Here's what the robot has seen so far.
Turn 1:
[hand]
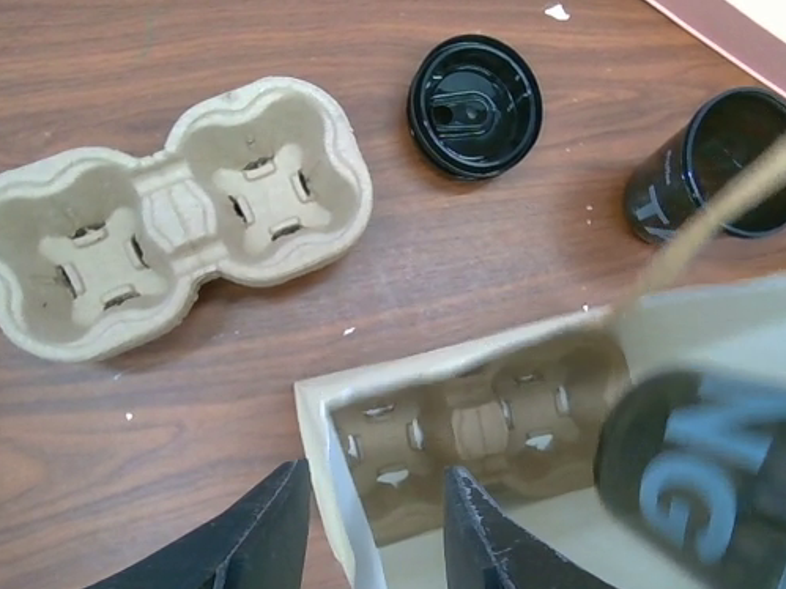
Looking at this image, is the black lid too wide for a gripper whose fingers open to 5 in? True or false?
false
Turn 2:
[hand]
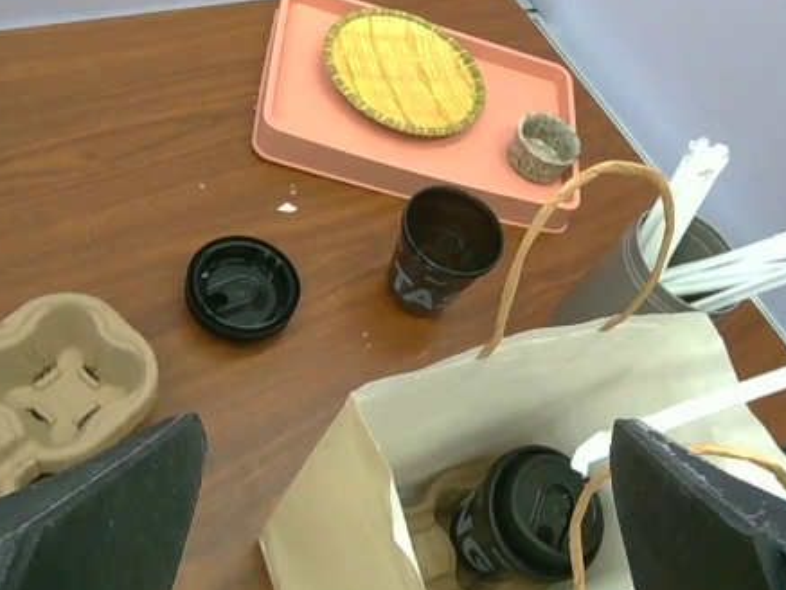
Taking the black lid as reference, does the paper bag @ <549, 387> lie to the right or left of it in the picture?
right
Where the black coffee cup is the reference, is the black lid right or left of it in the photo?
left
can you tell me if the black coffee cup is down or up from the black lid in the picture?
down
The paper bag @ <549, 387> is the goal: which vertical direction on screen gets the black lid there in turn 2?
down
